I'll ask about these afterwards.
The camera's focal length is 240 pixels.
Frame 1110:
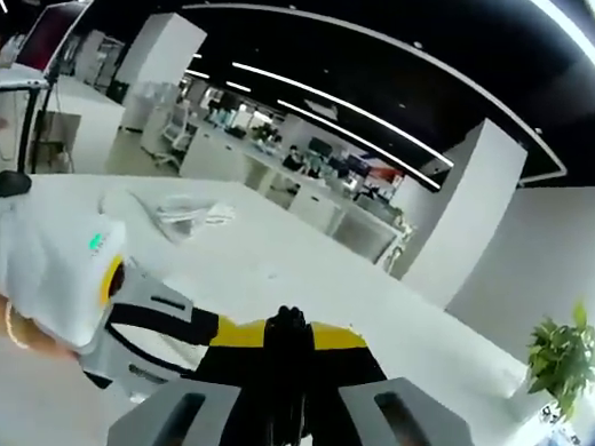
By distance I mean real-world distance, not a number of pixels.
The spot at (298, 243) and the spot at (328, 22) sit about 2.782 meters from each other.
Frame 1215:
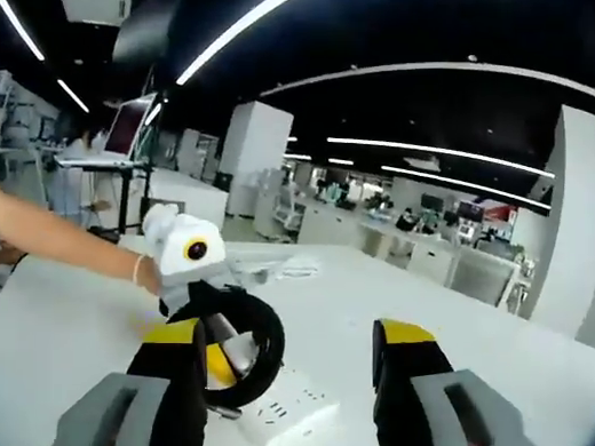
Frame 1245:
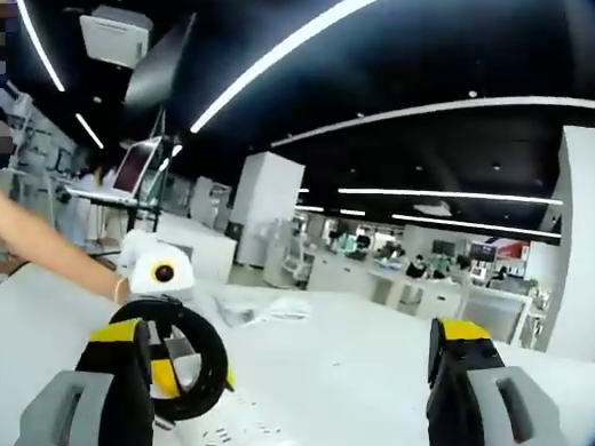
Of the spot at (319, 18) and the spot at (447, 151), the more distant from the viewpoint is the spot at (447, 151).
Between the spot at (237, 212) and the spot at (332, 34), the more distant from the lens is the spot at (237, 212).
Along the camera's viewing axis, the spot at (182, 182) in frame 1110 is 0.730 meters out.
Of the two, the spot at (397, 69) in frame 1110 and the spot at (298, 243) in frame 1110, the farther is the spot at (397, 69) in frame 1110.
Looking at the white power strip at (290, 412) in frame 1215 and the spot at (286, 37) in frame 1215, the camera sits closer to the white power strip at (290, 412) in frame 1215.
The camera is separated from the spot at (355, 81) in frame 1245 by 2.356 meters.
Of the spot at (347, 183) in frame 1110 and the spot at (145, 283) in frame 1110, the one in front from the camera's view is the spot at (145, 283) in frame 1110.
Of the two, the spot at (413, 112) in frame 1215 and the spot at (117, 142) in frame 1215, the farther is the spot at (413, 112) in frame 1215.
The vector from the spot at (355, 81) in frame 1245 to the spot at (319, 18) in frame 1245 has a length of 1.099 meters.
